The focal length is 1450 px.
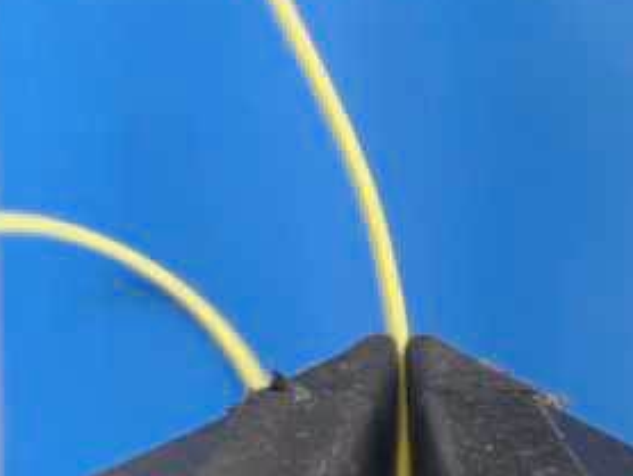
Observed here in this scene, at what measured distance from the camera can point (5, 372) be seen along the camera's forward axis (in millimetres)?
256

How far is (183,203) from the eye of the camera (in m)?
0.268

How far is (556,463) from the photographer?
0.103 metres

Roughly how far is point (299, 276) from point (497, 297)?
38 mm

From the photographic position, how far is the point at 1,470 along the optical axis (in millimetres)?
253

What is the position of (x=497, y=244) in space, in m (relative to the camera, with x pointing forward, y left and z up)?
(0.275, -0.034, -0.001)

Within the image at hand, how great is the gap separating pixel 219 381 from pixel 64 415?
28 mm

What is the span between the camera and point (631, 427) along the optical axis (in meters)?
0.272

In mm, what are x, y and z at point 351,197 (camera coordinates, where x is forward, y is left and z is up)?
(274, -7, 8)

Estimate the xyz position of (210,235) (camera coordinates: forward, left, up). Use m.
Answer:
(0.268, 0.019, 0.000)

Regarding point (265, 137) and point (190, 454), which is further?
point (265, 137)

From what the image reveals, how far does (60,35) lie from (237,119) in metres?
0.036

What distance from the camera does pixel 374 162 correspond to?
0.899ft

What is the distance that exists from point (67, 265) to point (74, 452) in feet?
0.110

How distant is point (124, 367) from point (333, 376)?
5.14 inches

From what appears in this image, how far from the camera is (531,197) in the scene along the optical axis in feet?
0.910

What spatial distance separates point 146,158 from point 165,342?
3.4 cm

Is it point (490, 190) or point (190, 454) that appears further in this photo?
point (490, 190)

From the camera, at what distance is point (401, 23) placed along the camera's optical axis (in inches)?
11.04

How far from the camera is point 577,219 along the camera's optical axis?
0.278 meters

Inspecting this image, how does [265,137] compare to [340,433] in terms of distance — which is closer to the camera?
[340,433]
